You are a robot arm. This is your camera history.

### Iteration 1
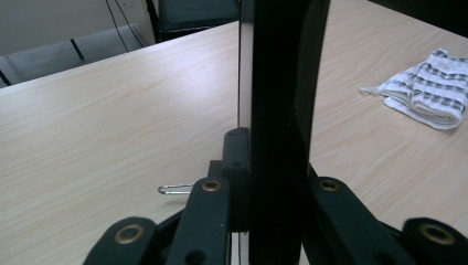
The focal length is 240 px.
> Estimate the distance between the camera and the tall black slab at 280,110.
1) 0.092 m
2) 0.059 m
2)
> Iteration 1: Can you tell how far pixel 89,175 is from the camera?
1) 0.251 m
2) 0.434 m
1)
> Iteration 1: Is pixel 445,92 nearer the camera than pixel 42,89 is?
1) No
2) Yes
2)

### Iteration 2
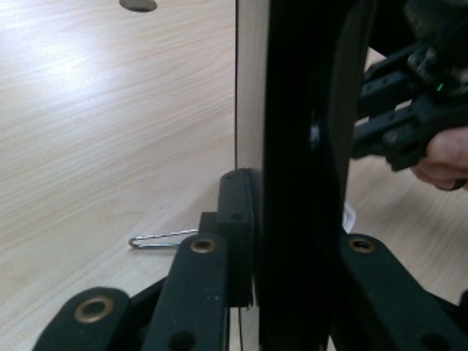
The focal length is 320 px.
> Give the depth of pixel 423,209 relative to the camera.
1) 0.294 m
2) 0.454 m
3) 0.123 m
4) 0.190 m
1)
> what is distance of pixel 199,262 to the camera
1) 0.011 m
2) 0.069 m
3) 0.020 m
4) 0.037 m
2)
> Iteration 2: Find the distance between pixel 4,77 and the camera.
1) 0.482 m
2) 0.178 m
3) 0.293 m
3)
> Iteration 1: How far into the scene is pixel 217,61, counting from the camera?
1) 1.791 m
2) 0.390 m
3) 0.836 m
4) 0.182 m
2)

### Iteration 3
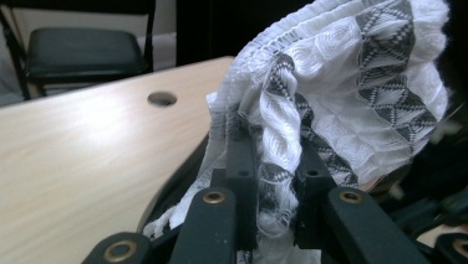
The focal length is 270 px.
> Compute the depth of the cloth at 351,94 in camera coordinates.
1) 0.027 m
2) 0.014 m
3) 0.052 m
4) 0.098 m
4)
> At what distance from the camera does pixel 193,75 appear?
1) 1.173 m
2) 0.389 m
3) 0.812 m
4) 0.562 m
4)
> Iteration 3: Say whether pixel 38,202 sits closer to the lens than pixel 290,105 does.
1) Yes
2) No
2)

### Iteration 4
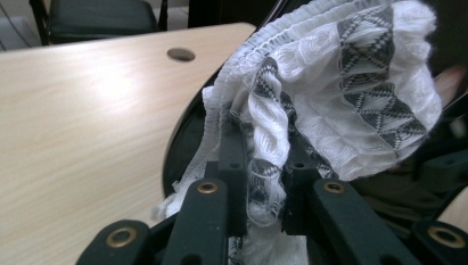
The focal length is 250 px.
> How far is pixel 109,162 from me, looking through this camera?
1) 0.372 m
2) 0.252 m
2)
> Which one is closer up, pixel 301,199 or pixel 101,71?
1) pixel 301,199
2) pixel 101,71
1)
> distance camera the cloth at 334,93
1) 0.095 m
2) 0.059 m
1)
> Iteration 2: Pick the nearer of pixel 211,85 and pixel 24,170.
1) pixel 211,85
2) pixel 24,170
2)
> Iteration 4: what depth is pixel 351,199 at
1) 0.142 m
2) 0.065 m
2)

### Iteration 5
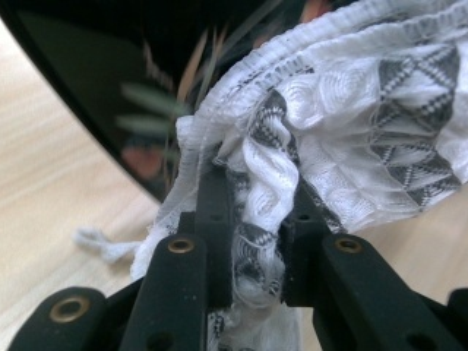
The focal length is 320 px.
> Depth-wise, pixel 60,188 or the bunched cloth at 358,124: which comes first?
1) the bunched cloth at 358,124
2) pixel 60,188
1)
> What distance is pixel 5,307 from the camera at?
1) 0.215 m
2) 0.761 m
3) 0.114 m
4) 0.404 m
3)
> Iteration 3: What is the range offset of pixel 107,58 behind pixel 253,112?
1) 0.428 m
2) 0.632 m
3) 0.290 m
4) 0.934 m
4)
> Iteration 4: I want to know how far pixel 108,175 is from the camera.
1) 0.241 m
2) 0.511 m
1)
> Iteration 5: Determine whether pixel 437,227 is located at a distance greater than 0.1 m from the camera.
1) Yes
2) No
1)
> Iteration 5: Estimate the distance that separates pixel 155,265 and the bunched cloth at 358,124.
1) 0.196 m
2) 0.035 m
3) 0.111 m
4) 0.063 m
4)
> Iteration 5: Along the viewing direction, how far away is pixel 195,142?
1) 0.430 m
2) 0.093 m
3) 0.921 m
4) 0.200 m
2)
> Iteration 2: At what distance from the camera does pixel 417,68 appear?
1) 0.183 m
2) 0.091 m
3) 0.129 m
1)
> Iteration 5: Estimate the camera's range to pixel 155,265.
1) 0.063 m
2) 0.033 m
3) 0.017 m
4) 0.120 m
1)
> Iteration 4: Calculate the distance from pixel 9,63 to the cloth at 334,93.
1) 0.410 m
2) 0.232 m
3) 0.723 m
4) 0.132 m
1)
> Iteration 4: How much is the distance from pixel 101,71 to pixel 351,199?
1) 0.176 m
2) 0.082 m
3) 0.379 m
3)
